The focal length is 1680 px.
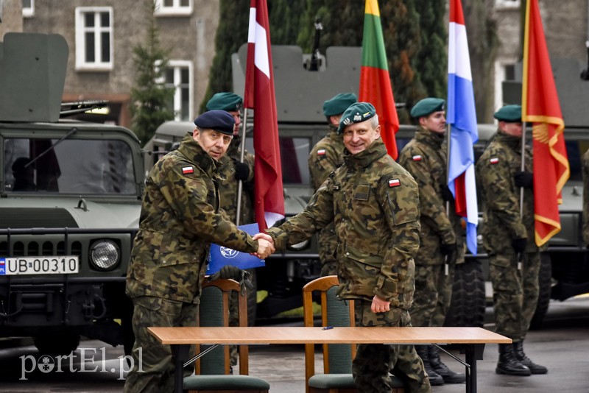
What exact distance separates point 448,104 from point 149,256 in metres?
4.46

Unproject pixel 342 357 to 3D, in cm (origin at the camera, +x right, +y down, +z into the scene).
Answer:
(26, 88, 919)

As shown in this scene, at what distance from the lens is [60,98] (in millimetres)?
12621

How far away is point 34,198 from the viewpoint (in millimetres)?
12075

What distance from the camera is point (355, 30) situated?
2121 cm

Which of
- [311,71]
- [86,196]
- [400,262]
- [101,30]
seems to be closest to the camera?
[400,262]

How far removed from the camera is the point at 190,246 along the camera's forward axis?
9.00 m

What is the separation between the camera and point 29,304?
35.7ft

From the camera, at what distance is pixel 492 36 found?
27.4m

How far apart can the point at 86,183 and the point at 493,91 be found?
2324 cm

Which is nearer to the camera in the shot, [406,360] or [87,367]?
[406,360]

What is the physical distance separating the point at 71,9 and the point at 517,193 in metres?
26.0

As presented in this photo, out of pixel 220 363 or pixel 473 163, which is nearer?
pixel 220 363

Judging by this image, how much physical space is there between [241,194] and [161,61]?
1670 centimetres

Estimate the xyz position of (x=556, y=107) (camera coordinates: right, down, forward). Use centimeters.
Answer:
(199, -68, 1276)

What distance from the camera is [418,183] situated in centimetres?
1189

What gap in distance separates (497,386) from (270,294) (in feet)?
9.68

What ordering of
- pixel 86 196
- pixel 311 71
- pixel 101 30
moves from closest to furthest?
1. pixel 86 196
2. pixel 311 71
3. pixel 101 30

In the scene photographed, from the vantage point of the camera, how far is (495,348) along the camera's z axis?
14.2 metres

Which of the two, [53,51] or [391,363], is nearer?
[391,363]

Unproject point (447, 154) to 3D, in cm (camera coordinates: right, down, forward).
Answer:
(114, -32, 1253)

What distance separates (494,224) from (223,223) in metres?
3.94

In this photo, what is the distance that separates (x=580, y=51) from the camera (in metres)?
36.8
